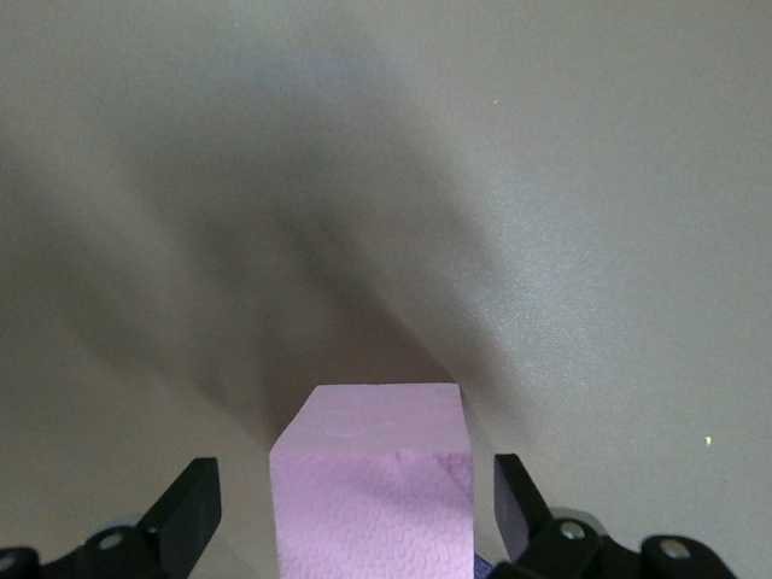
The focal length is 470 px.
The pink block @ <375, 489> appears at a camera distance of 13 cm.
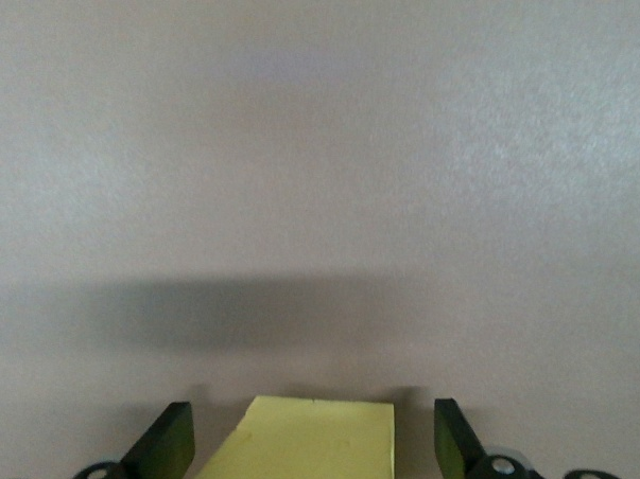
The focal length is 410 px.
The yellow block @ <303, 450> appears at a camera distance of 13 cm.
